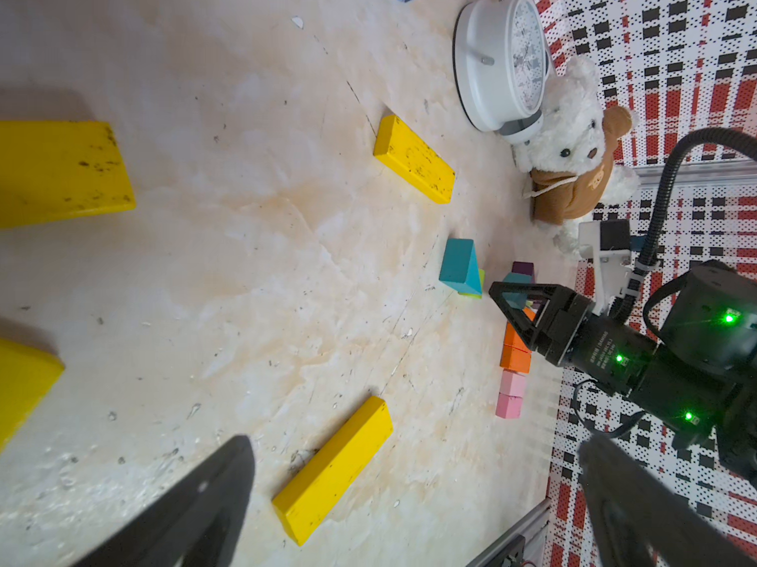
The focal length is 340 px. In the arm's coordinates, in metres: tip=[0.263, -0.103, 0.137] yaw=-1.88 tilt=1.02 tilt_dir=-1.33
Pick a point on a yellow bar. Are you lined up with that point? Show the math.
Yellow bar: pixel (306, 501)
Going straight down, the gripper lands at: (214, 371)
Error right in the picture ≈ 0.048 m
Error up in the picture ≈ -0.083 m
Picture right, in the arm's axes = (cos(yaw), sin(yaw)) = (cos(-1.88), sin(-1.88)) = (-0.304, -0.953)
Picture up, in the arm's axes = (-sin(yaw), cos(yaw)) = (0.953, -0.304)
Move = error right × picture right + error up × picture up = 0.048 × (-0.304, -0.953) + (-0.083) × (0.953, -0.304) = (-0.094, -0.021) m
Goal = tip + move = (0.263, -0.103) + (-0.094, -0.021) = (0.169, -0.124) m
Length of the move = √((-0.094)² + (-0.021)²) = 0.096 m
Lined up (within 0.02 m)? 0.096 ≥ 0.02, so no
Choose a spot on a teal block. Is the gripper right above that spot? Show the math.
Teal block: pixel (459, 274)
Going straight down, the gripper lands at: (214, 371)
Error right in the picture ≈ 0.204 m
Error up in the picture ≈ 0.040 m
Picture right, in the arm's axes = (cos(yaw), sin(yaw)) = (cos(-1.88), sin(-1.88)) = (-0.304, -0.953)
Picture up, in the arm's axes = (-sin(yaw), cos(yaw)) = (0.953, -0.304)
Move = error right × picture right + error up × picture up = 0.204 × (-0.304, -0.953) + 0.040 × (0.953, -0.304) = (-0.024, -0.207) m
Goal = tip + move = (0.263, -0.103) + (-0.024, -0.207) = (0.239, -0.310) m
Length of the move = √((-0.024)² + (-0.207)²) = 0.208 m
Lined up (within 0.02 m)? 0.208 ≥ 0.02, so no
